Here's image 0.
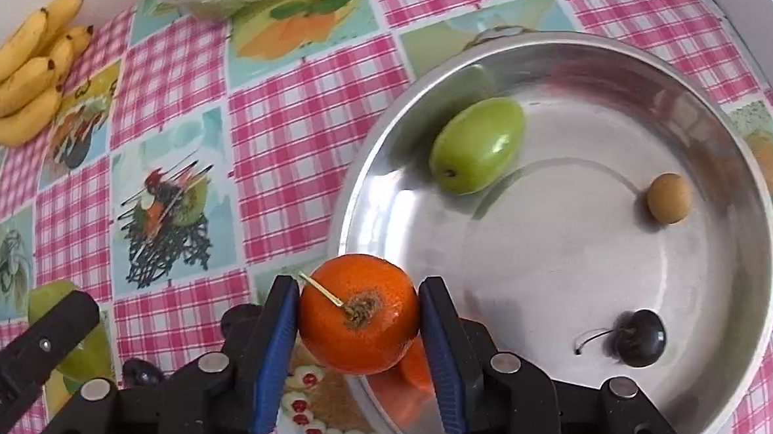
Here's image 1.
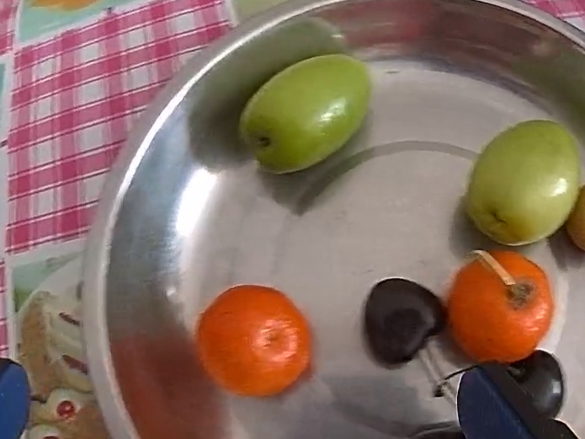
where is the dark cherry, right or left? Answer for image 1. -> Right
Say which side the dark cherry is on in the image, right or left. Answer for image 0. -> Right
